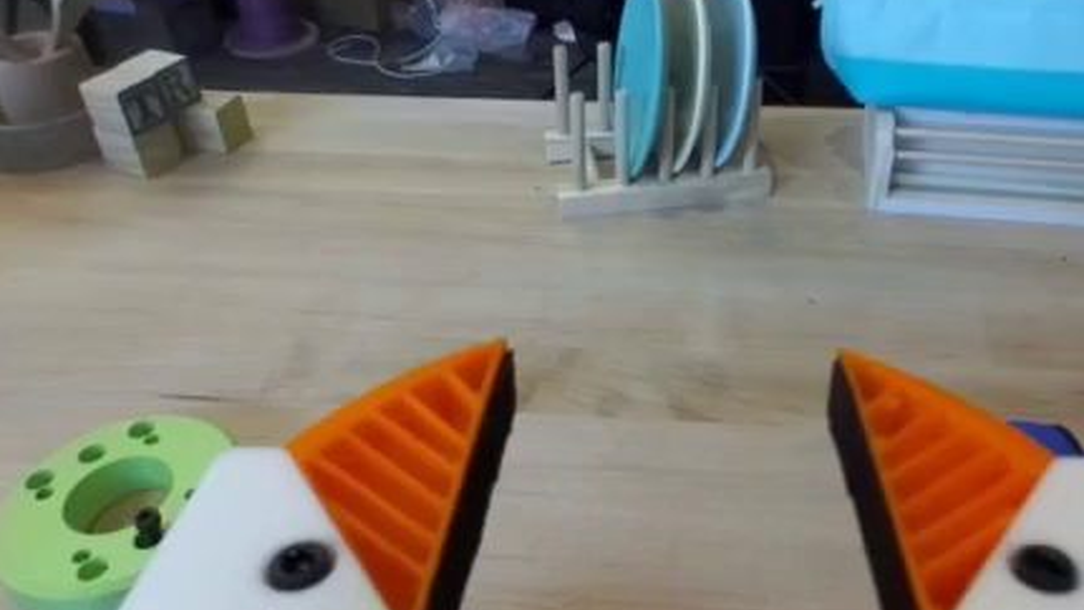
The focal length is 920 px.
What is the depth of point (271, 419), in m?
0.41
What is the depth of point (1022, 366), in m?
0.43
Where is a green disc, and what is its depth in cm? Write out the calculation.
Position in the image: (69, 560)
Endpoints: (21, 609), (155, 417)
Span in the image = sqrt((155 - 21)^2 + (609 - 417)^2) = 234 px
Actual span: about 8.7 cm
Distance = focal length * actual span / span in the image = 920 * 8.7 / 234 = 34.2 cm
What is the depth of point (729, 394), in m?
0.42
